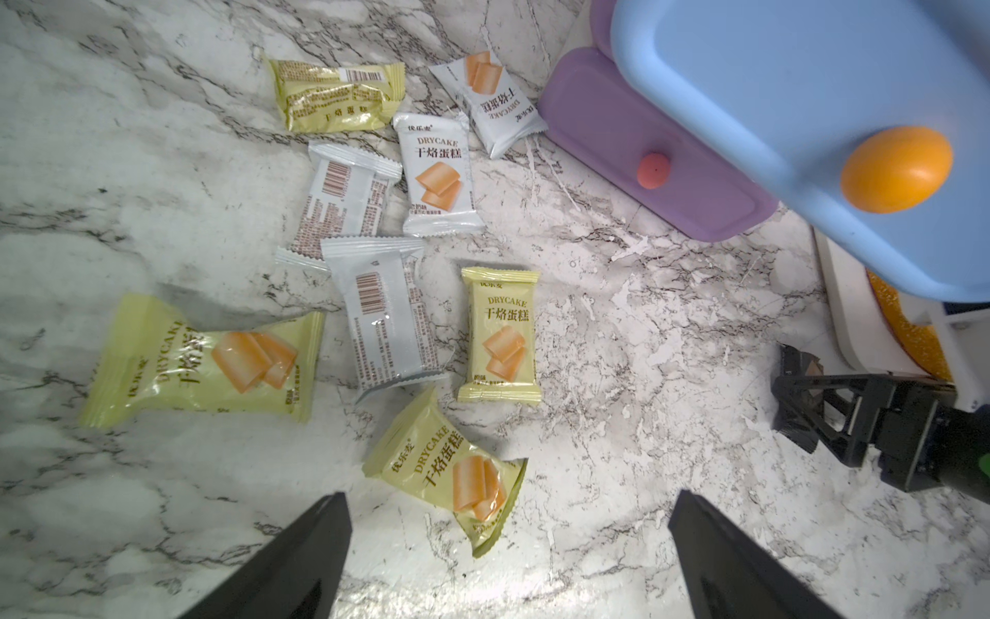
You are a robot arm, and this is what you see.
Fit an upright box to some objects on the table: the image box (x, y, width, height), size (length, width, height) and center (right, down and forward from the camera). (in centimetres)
1. yellow snack packet: [80, 294, 244, 134]; [7.8, 5.1, 3.0]; [-12.9, 2.4, 16.7] cm
2. yellow snack packet: [362, 386, 165, 172]; [7.7, 4.8, 2.7]; [-2.6, 8.2, 19.0] cm
3. white snack packet: [321, 237, 122, 164]; [7.9, 5.2, 2.6]; [-6.3, 0.2, 19.9] cm
4. yellow snack packet: [269, 60, 136, 73]; [7.7, 4.1, 2.6]; [-9.2, -12.5, 22.3] cm
5. white snack packet: [276, 141, 126, 129]; [7.8, 5.2, 1.6]; [-9.0, -5.5, 21.0] cm
6. white snack packet: [430, 52, 119, 107]; [7.9, 4.5, 2.2]; [-0.7, -14.2, 26.0] cm

